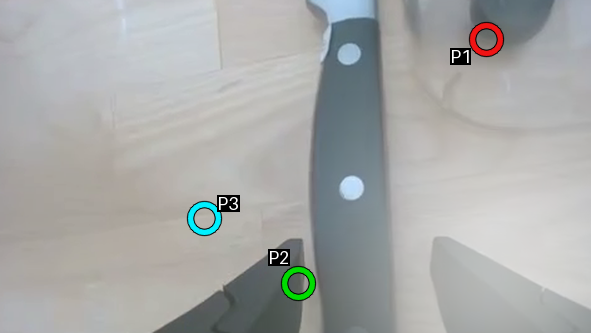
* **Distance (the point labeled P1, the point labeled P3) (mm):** 98
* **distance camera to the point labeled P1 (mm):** 113
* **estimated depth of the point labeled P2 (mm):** 92
